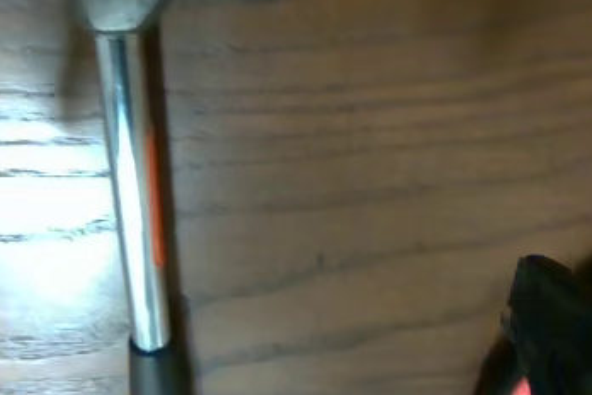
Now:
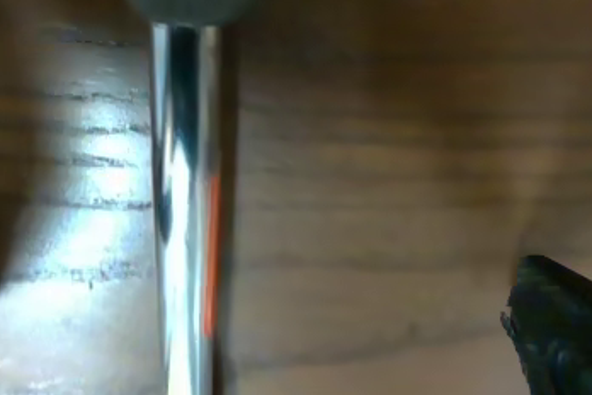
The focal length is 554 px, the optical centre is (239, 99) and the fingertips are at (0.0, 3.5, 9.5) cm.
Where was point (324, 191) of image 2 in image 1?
[234, 151]
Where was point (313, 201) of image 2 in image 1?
[228, 160]
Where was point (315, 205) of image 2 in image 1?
[229, 163]
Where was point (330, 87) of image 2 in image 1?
[227, 72]
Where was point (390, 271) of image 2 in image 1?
[294, 212]
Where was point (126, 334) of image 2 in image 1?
[102, 279]
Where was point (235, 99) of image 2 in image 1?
[161, 85]
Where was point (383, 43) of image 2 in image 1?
[259, 38]
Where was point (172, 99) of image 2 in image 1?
[115, 87]
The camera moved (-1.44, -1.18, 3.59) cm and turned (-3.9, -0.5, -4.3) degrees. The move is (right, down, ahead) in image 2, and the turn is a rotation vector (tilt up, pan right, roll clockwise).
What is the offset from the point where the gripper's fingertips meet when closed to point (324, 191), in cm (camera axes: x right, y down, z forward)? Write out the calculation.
Same point in image 1: (234, 151)
Lens distortion: small
With the camera's turn undone = (234, 151) rotated by (3.9, 0.5, 4.3) degrees = (236, 113)
Disparity in x = 236 - 324 = -88 px
Pixels from centre = 236 - 239 = -3 px
Depth = (focal length · move right - pixels from centre · move ahead) / disparity = (554 · (-1.44) - (-3) · 3.59) / (-88) = (-797.76 - (-10.77)) / (-88) = -786.99 / (-88) = 8.9 cm
Right of the camera = (x - centre x) · depth / focal length = (324 - 239) · 8.9 / 554 = 1.4 cm
Down from the camera = (y - centre y) · depth / focal length = (191 - 99) · 8.9 / 554 = 1.5 cm
From the fingertips = (right, down, depth) - fingertips = (1.4, 1.5, 8.9) - (0.0, 3.5, 9.5) = (1.4, -2.0, -0.6) cm
Between the fingers? no
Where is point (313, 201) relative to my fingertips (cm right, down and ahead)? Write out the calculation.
Same point in image 1: (228, 160)
Lens distortion: small
With the camera's turn undone = (228, 160) rotated by (3.9, 0.5, 4.3) degrees = (230, 121)
Disparity in x = 230 - 313 = -83 px
Pixels from centre = 230 - 239 = -9 px
Depth = (focal length · move right - pixels from centre · move ahead) / disparity = (554 · (-1.44) - (-9) · 3.59) / (-83) = (-797.76 - (-32.31)) / (-83) = -765.45 / (-83) = 9.2 cm
Right of the camera = (x - centre x) · depth / focal length = (313 - 239) · 9.2 / 554 = 1.2 cm
Down from the camera = (y - centre y) · depth / focal length = (201 - 99) · 9.2 / 554 = 1.7 cm
From the fingertips = (right, down, depth) - fingertips = (1.2, 1.7, 9.2) - (0.0, 3.5, 9.5) = (1.2, -1.8, -0.3) cm
Between the fingers? maybe
